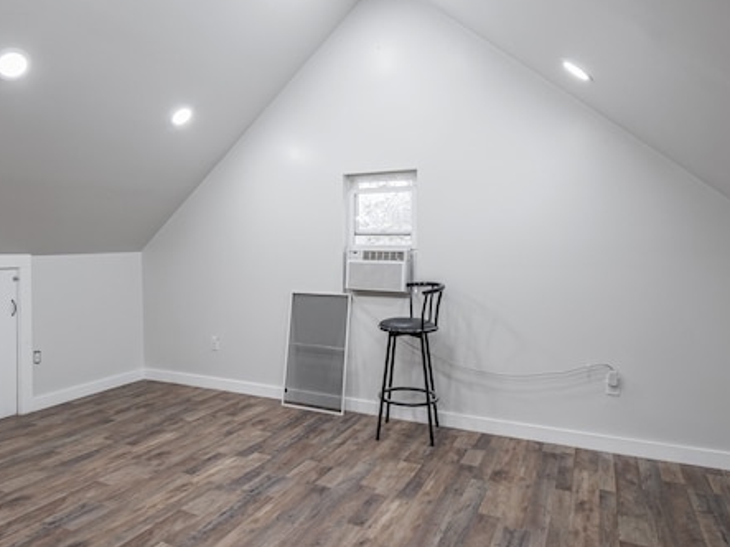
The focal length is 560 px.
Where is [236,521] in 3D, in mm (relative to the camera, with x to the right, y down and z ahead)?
(-617, 1183, 2657)

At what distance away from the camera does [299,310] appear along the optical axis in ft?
14.8

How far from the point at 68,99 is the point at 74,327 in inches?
86.0

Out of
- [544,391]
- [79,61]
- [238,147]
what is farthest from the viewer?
[238,147]

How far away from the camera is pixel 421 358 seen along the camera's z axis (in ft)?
13.5

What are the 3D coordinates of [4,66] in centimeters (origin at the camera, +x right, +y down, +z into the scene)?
(-180, -103, 268)

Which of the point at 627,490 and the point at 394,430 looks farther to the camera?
the point at 394,430

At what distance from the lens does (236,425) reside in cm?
400

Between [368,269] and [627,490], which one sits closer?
[627,490]

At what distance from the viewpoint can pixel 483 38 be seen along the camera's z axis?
12.4 ft

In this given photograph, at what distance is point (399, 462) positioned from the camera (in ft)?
11.2

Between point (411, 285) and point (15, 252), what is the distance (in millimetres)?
2972

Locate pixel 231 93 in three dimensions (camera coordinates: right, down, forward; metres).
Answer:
(-1.00, -1.34, 4.09)

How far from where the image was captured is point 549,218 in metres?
3.72

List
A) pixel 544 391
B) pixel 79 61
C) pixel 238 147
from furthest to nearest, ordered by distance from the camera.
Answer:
pixel 238 147 → pixel 544 391 → pixel 79 61

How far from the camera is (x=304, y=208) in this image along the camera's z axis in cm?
448

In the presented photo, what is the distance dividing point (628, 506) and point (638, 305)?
1205 millimetres

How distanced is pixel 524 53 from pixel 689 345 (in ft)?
6.48

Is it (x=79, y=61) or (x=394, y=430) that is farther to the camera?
(x=394, y=430)

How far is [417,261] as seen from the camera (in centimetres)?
412

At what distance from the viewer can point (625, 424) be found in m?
3.58

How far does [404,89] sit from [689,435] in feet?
9.47

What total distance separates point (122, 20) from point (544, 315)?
3081mm
